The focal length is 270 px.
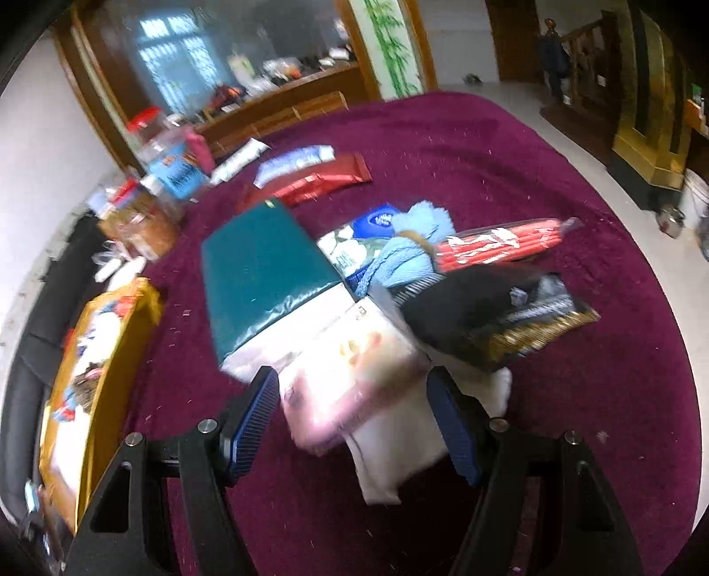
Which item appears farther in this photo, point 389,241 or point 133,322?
point 133,322

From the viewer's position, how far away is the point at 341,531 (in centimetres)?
10.6

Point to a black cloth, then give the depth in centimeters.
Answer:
(470, 306), 11.1 centimeters

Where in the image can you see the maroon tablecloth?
(576,421)

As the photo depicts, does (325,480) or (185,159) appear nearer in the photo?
(325,480)

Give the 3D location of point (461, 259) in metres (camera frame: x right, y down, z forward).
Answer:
(0.059, -0.021, 0.139)

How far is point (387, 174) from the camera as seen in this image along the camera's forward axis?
0.292m

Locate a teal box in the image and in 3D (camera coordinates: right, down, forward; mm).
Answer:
(262, 270), at (-57, -17, 164)

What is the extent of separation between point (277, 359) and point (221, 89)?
1359mm

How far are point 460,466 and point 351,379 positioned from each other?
0.216 feet

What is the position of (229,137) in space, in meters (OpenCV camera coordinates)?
(-0.559, -0.728, 0.981)

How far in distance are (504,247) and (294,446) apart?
167 mm

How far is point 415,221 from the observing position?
16.5cm

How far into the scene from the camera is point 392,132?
36.7 cm

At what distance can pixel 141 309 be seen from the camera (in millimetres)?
231

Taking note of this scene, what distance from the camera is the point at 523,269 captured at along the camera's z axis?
0.125 m

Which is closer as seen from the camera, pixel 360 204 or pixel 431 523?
pixel 431 523

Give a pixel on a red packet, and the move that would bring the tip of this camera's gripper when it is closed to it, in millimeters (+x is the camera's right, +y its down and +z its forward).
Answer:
(310, 184), offset (-50, -168, 164)

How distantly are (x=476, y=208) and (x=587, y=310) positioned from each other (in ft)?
0.460

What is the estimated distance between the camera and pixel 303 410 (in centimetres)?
12.5

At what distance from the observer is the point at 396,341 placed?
0.120m
